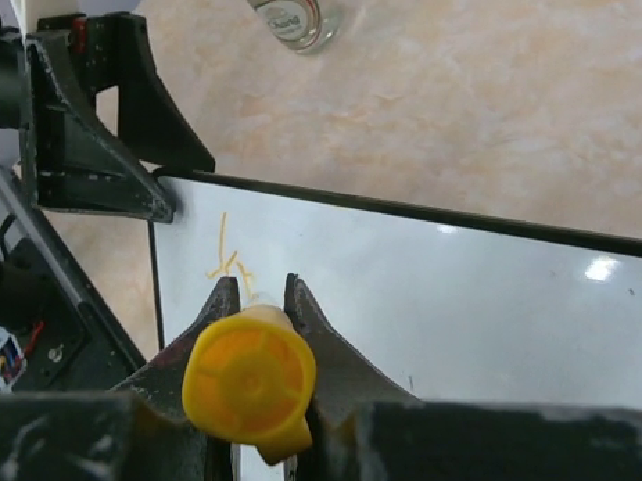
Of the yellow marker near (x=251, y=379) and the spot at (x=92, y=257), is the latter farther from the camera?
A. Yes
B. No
A.
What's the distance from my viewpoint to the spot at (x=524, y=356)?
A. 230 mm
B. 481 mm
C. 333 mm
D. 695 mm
A.
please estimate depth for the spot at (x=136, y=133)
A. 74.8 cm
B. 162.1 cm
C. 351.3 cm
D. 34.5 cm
D.
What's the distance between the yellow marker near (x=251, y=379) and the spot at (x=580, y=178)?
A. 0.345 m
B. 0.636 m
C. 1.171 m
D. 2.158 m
A.
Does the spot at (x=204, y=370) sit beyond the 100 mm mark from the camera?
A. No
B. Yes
A.
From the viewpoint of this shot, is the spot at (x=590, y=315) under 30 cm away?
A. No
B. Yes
B.
